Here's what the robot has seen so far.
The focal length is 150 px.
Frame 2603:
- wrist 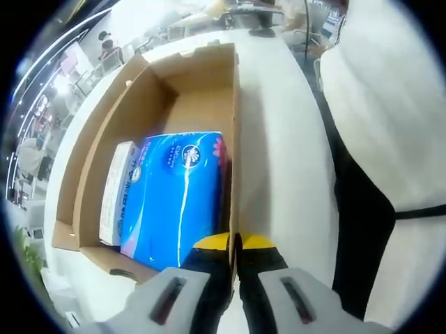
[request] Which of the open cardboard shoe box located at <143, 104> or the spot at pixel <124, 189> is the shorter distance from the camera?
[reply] The spot at pixel <124, 189> sits closer.
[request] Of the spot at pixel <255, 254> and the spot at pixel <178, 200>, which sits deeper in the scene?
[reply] The spot at pixel <178, 200> is the farther one.
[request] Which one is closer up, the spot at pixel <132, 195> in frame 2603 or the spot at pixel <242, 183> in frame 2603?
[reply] The spot at pixel <132, 195> in frame 2603 is closer to the camera.
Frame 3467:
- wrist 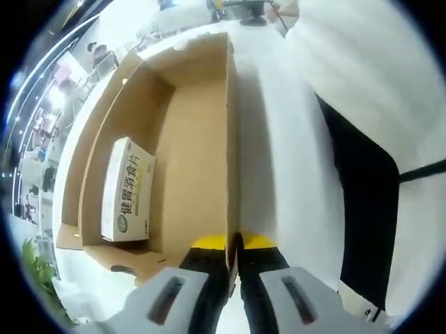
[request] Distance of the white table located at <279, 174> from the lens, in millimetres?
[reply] The camera is 159 millimeters from the white table located at <279, 174>.
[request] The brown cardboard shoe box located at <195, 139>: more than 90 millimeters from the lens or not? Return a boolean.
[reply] True
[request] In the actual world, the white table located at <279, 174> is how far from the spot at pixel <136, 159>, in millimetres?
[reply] About 168 millimeters, straight-line.
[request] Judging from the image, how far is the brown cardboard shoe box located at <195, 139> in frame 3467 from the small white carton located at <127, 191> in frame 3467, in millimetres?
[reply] About 108 millimeters, straight-line.
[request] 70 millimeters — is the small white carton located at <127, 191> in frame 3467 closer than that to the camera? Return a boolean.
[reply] False
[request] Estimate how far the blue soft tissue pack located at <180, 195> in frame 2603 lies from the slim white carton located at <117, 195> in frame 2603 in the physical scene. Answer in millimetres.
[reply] Roughly 75 millimeters.
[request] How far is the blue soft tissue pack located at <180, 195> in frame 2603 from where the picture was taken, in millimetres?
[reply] Depth: 113 millimeters.
